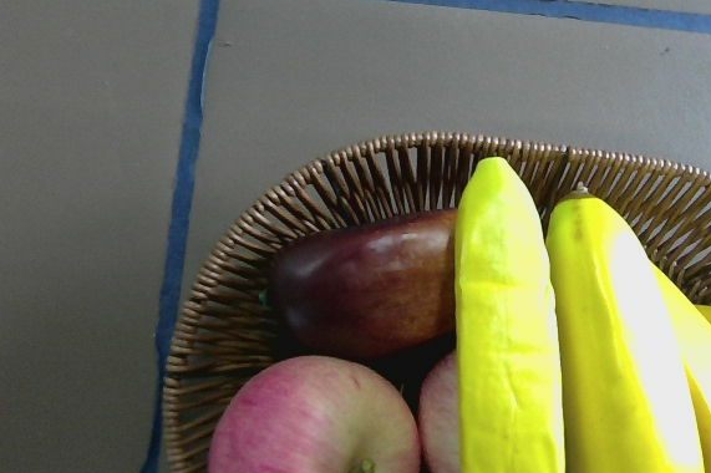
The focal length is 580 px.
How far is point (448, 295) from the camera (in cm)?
23.4
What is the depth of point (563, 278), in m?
0.20
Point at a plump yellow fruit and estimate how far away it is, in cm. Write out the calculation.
Pixel: (507, 340)
Edges: (458, 339), (557, 336)
Size in the image = √((557 - 458)² + (339 - 336)²) = 99 px
Real size ≈ 3.3 cm
Depth = focal length × real size / size in the image = 580 × 3.3 / 99 = 19.3 cm
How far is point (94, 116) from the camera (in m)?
0.30
